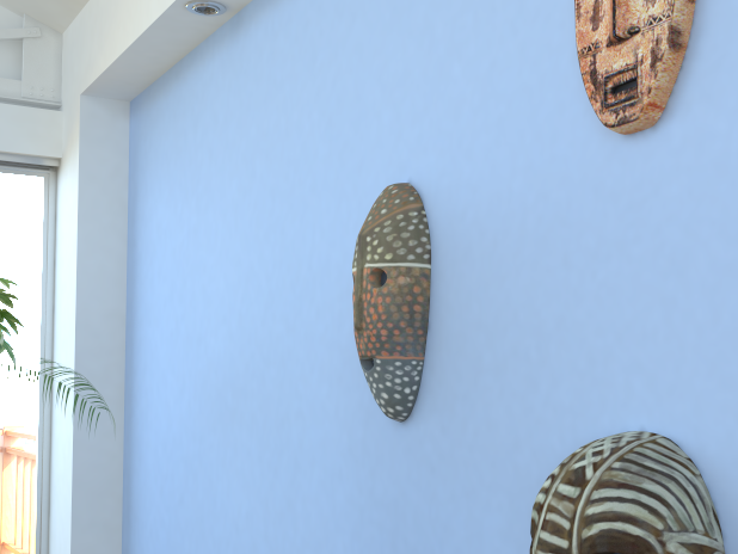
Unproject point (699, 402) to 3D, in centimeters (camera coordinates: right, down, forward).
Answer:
(50, 19, 158)

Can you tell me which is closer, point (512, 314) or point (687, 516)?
point (687, 516)

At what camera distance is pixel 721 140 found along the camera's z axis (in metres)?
1.57

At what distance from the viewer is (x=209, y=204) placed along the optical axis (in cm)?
356

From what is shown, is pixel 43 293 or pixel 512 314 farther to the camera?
pixel 43 293

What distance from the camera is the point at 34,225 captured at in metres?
4.67

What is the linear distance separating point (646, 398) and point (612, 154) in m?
0.42

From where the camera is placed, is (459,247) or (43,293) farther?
(43,293)

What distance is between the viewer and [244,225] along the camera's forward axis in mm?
3277

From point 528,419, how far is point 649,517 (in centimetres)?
47

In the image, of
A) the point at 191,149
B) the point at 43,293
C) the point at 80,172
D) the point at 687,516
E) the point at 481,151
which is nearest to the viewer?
the point at 687,516

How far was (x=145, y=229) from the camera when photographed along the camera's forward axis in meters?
4.20

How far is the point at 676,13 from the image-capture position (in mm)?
1633

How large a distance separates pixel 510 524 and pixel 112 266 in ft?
9.11

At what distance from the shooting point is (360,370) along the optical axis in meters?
2.56

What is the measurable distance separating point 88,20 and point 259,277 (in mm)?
1726

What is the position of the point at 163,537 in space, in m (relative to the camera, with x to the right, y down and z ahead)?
(-0.74, 0.94, 3.82)

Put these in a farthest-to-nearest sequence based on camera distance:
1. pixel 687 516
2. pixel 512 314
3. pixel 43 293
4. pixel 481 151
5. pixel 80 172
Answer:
pixel 43 293 → pixel 80 172 → pixel 481 151 → pixel 512 314 → pixel 687 516

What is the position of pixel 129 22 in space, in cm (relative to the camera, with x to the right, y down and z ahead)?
(-83, -88, 378)

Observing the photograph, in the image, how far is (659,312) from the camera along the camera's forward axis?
167 cm

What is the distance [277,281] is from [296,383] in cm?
32

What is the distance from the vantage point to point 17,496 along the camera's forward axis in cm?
452

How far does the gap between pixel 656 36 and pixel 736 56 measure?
0.49 ft
